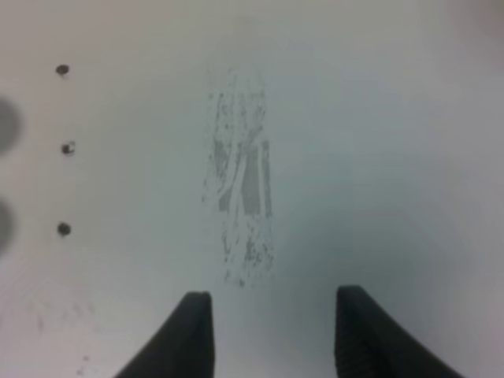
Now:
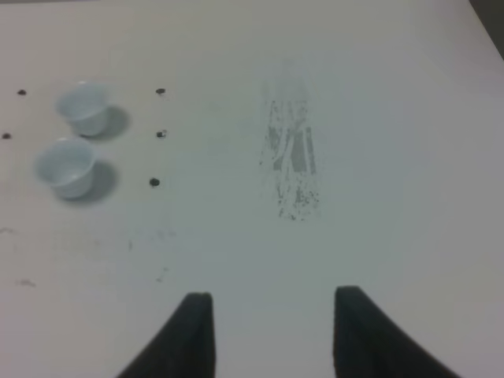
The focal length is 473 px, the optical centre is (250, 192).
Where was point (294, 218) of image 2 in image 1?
[242, 284]
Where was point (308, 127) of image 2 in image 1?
[265, 142]
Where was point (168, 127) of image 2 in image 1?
[76, 135]
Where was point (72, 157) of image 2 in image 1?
out of view
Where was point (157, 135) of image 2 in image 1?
[63, 149]
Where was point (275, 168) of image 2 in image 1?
[221, 207]
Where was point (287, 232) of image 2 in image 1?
[233, 307]
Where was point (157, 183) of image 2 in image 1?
[67, 230]
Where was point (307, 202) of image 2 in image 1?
[259, 260]
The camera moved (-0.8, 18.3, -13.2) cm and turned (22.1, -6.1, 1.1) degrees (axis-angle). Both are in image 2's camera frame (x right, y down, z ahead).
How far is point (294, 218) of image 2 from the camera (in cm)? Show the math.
In image 1: (242, 284)
Lens distortion: small
Without the rotation = (242, 284) rotated by (-22.1, 6.1, -1.1) degrees = (300, 501)
Parallax in y = 501 - 218 = 283 px
Pixels from centre = 501 - 192 = 309 px
Depth = (focal length * move down - pixels from centre * move ahead) / parallax = (473 * 18.3 - 309 * (-13.2)) / 283 = (8655.9 - (-4078.8)) / 283 = 12734.7 / 283 = 45.0 cm
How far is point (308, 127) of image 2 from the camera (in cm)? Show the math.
In image 1: (265, 142)
Lens distortion: small
Without the rotation = (265, 142) rotated by (-22.1, 6.1, -1.1) degrees = (319, 328)
Parallax in y = 328 - 127 = 201 px
Pixels from centre = 328 - 192 = 136 px
Depth = (focal length * move down - pixels from centre * move ahead) / parallax = (473 * 18.3 - 136 * (-13.2)) / 201 = (8655.9 - (-1795.2)) / 201 = 10451.1 / 201 = 52.0 cm
